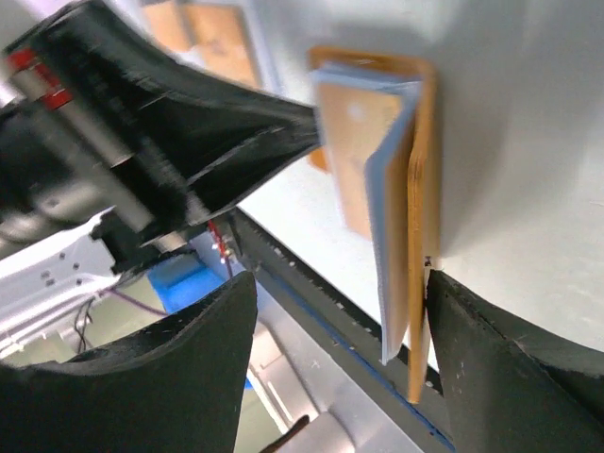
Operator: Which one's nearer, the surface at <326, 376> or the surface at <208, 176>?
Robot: surface at <208, 176>
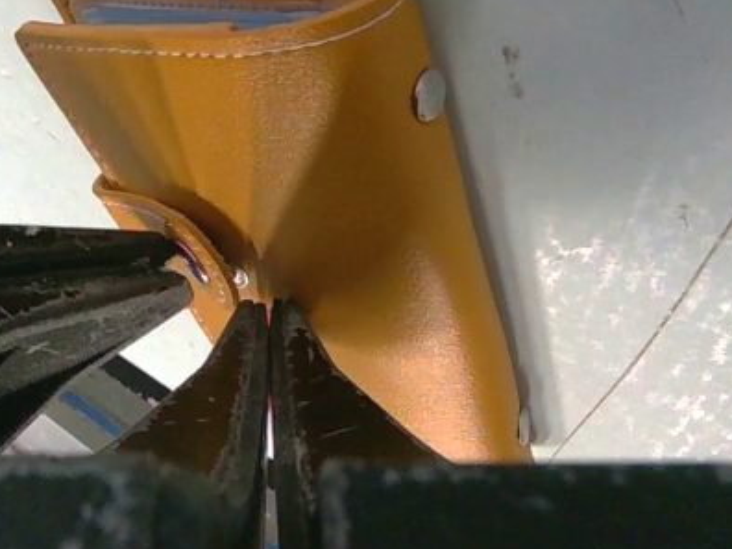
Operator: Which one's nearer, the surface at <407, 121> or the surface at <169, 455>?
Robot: surface at <169, 455>
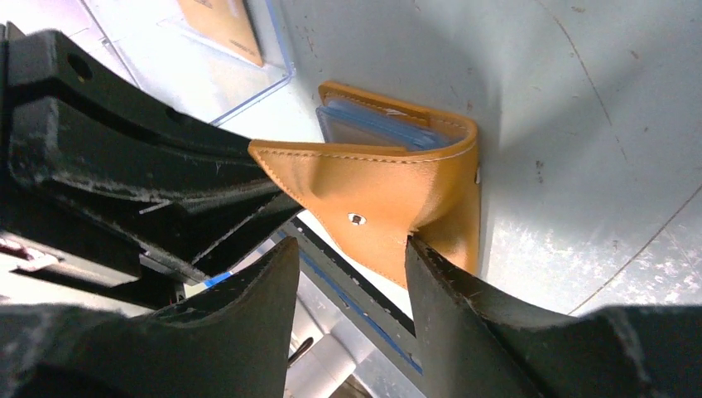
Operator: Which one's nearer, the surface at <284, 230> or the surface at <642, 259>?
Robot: surface at <642, 259>
